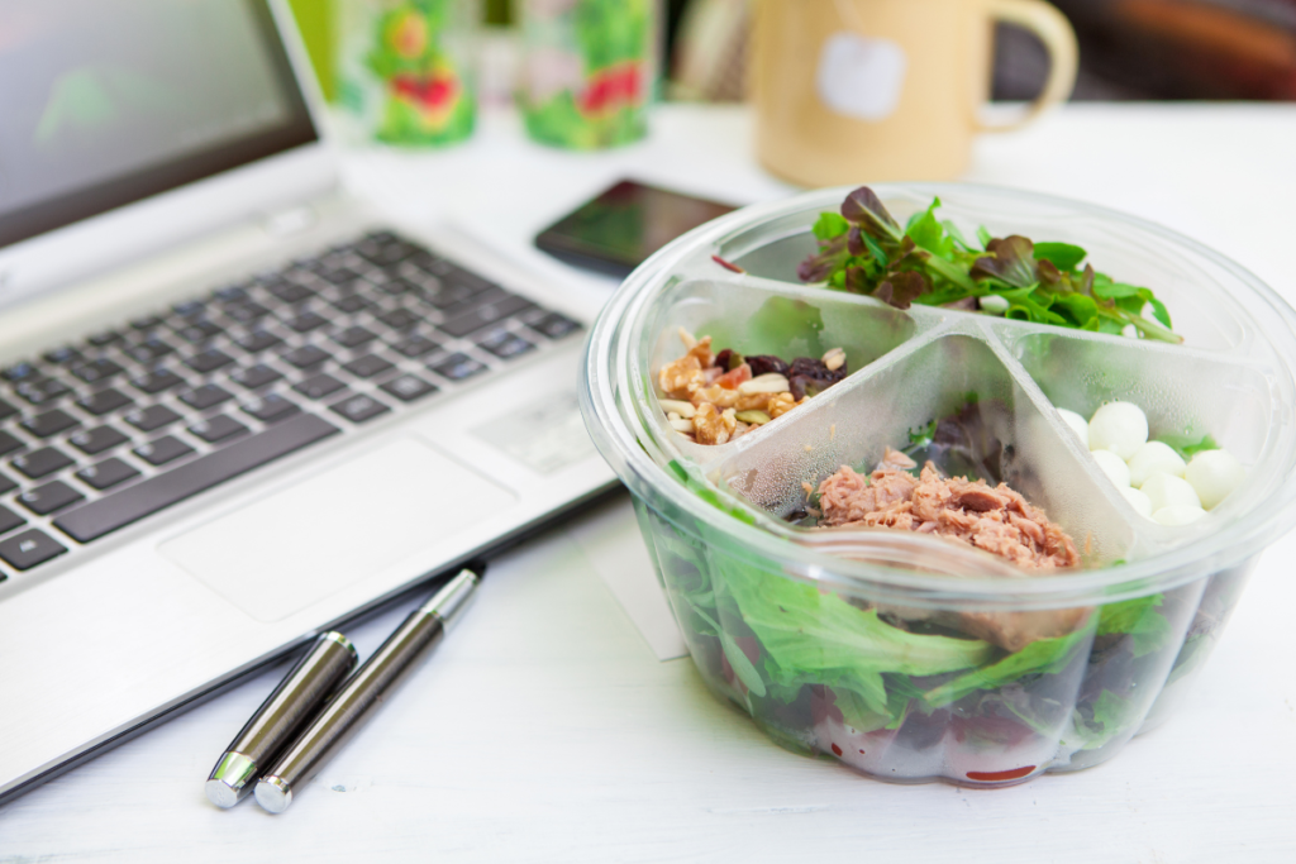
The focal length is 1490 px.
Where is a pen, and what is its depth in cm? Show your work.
Location: (365, 695)
Endpoints: (263, 806), (473, 573)
Span in pixels = √((473 - 263)² + (806 - 573)²) = 314 px
Physical span ≈ 8.6 cm
Distance = focal length × physical span / span in pixels = 1490 × 8.6 / 314 = 40.8 cm
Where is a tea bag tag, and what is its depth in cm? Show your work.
Location: (861, 75)
Endpoints: (819, 55), (900, 95)
Span in pixels = √((900 - 819)² + (95 - 55)²) = 90 px
Physical span ≈ 3.8 cm
Distance = focal length × physical span / span in pixels = 1490 × 3.8 / 90 = 62.9 cm
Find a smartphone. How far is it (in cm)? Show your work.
Location: (624, 227)
Endpoints: (538, 248), (730, 206)
Span in pixels = √((730 - 538)² + (248 - 206)²) = 197 px
Physical span ≈ 8.1 cm
Distance = focal length × physical span / span in pixels = 1490 × 8.1 / 197 = 61.3 cm
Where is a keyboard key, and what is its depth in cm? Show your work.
Location: (193, 478)
Endpoints: (60, 530), (332, 424)
Span in pixels = √((332 - 60)² + (530 - 424)²) = 292 px
Physical span ≈ 9.1 cm
Distance = focal length × physical span / span in pixels = 1490 × 9.1 / 292 = 46.4 cm
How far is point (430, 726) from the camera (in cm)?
41.1
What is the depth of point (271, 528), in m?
0.451
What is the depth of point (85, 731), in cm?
38.9
